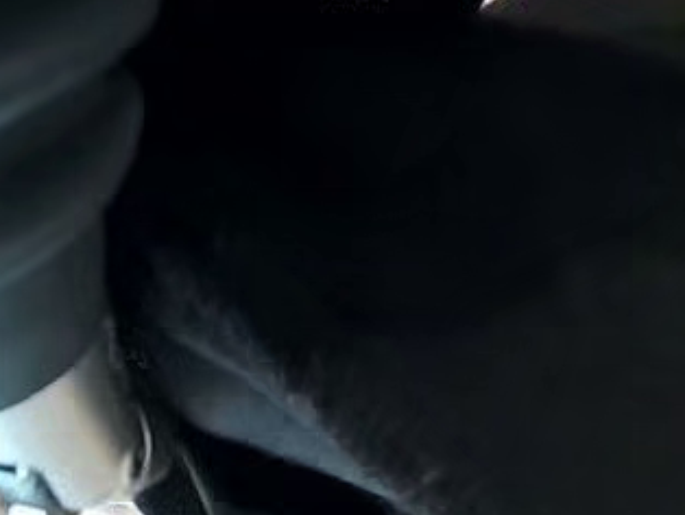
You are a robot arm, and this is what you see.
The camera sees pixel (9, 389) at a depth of 7.7 centimeters.
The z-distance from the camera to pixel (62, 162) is 6.7 centimeters.
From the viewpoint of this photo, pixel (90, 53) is 6.3 centimeters away.
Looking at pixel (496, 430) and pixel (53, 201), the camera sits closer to pixel (53, 201).
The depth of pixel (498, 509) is 8.5 centimeters.
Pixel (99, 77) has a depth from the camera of 7.0 centimeters.
